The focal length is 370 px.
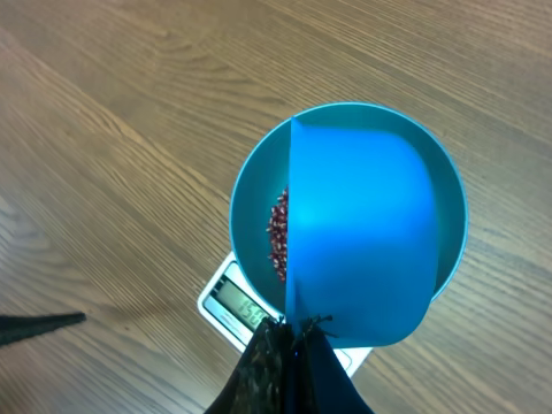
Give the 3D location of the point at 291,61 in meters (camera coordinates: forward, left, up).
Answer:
(0.415, -0.018, 0.163)

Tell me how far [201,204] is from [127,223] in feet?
0.29

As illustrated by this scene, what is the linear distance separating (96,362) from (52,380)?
0.05 meters

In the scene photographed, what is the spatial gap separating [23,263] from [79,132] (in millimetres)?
165

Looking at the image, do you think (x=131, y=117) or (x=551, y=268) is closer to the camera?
(x=551, y=268)

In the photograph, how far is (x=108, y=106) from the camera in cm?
46.4

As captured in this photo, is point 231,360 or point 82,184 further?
point 82,184

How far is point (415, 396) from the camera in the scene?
313 mm

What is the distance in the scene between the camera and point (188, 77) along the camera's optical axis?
0.45 metres

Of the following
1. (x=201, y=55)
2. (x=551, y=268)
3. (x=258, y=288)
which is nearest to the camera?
(x=258, y=288)

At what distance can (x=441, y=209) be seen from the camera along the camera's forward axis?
26.6 cm

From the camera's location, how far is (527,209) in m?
0.32

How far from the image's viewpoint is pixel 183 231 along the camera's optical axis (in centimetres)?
40.1

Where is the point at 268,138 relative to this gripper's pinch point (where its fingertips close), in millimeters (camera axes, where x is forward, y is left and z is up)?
(193, 11, 87)

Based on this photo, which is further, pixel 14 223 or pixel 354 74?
pixel 14 223

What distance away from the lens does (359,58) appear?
0.40m

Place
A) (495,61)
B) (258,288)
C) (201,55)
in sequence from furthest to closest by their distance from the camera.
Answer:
(201,55)
(495,61)
(258,288)

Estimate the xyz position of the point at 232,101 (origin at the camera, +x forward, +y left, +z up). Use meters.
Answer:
(0.422, 0.048, 0.118)

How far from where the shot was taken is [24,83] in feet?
1.67

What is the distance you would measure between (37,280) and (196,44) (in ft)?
1.07

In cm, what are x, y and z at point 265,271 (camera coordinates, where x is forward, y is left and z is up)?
(29.5, 0.8, -5.1)

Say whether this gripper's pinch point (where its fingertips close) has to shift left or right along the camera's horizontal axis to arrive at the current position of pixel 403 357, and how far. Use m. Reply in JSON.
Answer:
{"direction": "right", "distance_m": 0.107}

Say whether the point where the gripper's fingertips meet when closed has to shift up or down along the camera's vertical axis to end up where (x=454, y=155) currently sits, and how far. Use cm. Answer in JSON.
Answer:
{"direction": "up", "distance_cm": 8.4}

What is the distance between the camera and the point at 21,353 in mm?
419

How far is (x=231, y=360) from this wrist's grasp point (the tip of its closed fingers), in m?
0.29

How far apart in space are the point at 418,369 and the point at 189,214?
0.880ft

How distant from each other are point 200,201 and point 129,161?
0.345 ft
